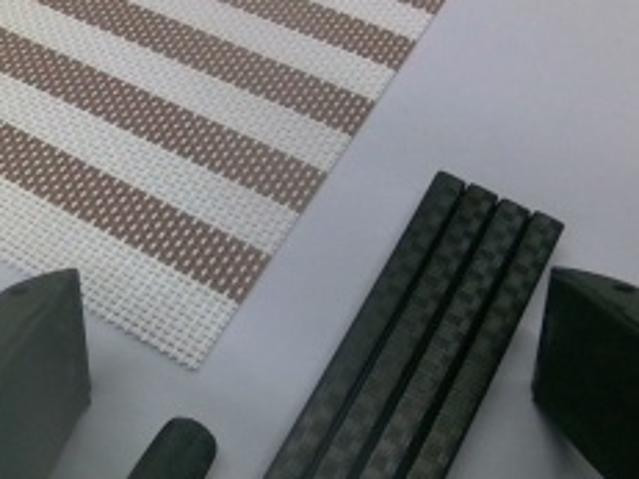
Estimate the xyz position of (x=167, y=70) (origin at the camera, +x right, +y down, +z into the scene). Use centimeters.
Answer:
(-3.5, -3.9, 13.6)

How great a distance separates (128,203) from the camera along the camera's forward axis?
0.117 m

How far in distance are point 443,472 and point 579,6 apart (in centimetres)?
12.3

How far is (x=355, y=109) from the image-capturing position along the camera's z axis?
0.441 feet

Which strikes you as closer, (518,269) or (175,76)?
(518,269)

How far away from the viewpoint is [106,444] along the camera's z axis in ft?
0.304

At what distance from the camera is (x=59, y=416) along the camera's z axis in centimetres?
7.8

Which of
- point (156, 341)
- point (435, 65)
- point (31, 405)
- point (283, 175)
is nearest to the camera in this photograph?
point (31, 405)

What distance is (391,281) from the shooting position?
10.8 centimetres

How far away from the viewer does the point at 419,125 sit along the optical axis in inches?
5.26

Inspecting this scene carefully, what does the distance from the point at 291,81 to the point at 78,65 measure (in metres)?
0.049

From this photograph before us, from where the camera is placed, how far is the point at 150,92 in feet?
0.434

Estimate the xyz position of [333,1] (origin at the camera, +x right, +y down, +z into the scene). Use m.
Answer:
(0.003, -0.059, 0.153)

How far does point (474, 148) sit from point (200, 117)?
59 mm

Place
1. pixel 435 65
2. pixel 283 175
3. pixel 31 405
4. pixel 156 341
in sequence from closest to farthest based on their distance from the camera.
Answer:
1. pixel 31 405
2. pixel 156 341
3. pixel 283 175
4. pixel 435 65

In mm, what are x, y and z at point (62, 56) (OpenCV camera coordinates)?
(-60, -43, 136)

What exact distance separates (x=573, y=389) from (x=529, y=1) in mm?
111

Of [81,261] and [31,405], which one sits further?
[81,261]

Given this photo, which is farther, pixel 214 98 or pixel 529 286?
pixel 214 98

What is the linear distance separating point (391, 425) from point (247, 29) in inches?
3.88

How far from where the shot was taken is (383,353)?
0.101 meters

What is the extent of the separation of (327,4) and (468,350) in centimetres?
9.4

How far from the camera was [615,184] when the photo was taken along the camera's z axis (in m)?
0.130
